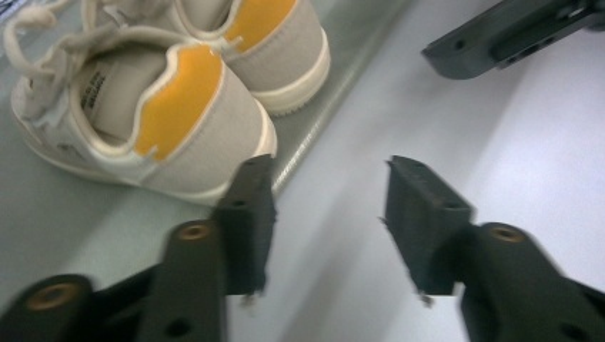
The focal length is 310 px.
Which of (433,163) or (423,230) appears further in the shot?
(433,163)

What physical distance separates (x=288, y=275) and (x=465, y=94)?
0.437 feet

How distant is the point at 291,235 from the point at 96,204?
0.378ft

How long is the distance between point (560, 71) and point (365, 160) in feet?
0.372

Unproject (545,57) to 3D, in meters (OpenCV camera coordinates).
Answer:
(0.132, -0.062, 0.167)

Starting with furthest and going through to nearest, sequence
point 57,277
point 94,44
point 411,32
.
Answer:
point 411,32, point 94,44, point 57,277

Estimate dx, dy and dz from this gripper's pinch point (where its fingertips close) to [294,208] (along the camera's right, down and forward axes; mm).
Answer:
(-14, 12, 45)

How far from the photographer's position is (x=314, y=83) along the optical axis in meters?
0.161

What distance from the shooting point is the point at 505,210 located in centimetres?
14.2

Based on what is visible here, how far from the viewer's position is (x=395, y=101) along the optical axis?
0.172m

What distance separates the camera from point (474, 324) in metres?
0.068

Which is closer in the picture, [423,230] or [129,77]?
[423,230]

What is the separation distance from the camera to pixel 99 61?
133mm

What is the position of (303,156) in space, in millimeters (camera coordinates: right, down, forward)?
(0, -8, 167)

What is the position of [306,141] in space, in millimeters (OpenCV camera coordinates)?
(2, -16, 168)

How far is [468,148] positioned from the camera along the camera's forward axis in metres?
0.155

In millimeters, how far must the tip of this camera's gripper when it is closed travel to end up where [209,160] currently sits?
50

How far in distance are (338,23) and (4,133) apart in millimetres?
234

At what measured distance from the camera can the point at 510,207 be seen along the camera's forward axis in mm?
142

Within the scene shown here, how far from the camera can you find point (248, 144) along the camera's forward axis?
5.41 inches

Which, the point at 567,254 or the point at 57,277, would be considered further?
the point at 567,254

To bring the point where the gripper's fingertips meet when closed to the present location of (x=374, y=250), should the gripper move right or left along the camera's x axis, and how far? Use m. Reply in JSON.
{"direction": "right", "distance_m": 0.024}

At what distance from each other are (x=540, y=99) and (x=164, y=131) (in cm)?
18.1

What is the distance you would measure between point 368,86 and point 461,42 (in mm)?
73

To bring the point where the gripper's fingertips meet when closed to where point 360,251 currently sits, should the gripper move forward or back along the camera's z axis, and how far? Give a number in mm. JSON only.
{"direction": "forward", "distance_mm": 32}

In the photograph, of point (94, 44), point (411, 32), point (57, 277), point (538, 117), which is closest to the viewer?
point (57, 277)

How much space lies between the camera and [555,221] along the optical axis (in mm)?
137
